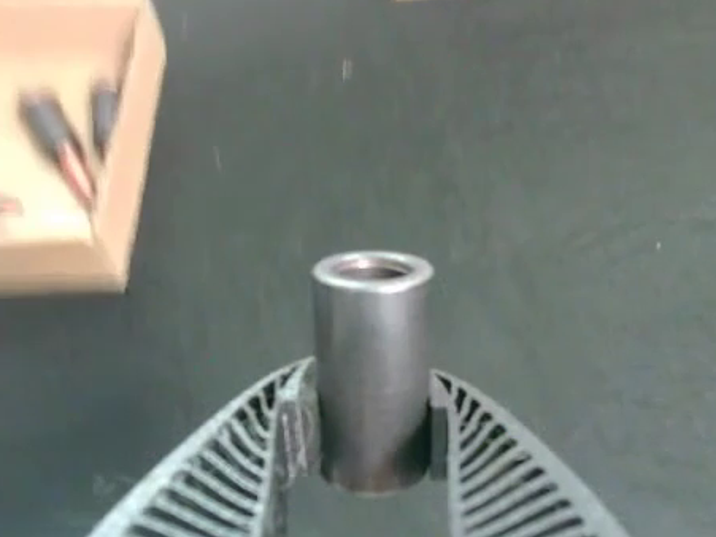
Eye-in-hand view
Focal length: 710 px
6cm: is the sleeve located at (x=375, y=345) farther than that from the camera? True or false?
true
i need the depth for the point at (x=267, y=509)
9.6cm
Determine whether the point at (x=337, y=129) is positioned farther from the camera than the point at (x=130, y=299). True or false?
true
Give the depth of the point at (x=0, y=18) relative to the camera.
37.5cm
Is the distance from the camera to the point at (x=272, y=429) smaller than the distance from the camera to the point at (x=262, y=256)? True or false?
true
